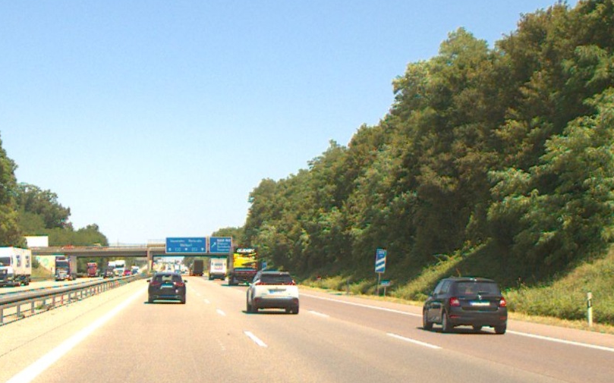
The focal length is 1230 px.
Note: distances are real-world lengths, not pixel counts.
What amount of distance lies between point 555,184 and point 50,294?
25.7 meters

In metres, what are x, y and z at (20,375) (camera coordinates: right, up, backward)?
(-4.11, -2.51, -17.18)

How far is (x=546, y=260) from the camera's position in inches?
2200

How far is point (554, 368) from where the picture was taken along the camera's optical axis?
2034 cm

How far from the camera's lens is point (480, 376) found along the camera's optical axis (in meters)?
18.6

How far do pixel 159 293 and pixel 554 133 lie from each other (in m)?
19.4

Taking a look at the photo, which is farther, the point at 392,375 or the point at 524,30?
the point at 524,30

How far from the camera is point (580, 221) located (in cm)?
5514

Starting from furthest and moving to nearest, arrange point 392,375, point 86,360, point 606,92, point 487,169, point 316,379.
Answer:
point 487,169, point 606,92, point 86,360, point 392,375, point 316,379

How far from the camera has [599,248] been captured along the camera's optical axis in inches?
2120

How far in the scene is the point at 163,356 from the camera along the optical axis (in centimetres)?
2155

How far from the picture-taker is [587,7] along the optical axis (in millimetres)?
58702

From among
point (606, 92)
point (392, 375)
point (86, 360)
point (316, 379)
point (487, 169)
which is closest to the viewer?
point (316, 379)

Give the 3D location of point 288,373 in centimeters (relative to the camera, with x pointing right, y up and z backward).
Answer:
(-29, -266, -1870)

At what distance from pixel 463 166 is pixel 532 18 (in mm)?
12509

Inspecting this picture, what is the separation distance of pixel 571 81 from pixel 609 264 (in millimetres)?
10409

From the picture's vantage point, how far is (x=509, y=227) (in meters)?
64.9

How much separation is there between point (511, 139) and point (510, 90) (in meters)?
6.05

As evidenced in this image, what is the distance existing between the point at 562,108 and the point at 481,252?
713 inches

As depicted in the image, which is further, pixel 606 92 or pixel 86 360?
pixel 606 92

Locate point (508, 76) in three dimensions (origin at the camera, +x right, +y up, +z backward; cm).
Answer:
(1095, 590, -6861)

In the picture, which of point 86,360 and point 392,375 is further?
point 86,360

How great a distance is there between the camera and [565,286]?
52.0 metres
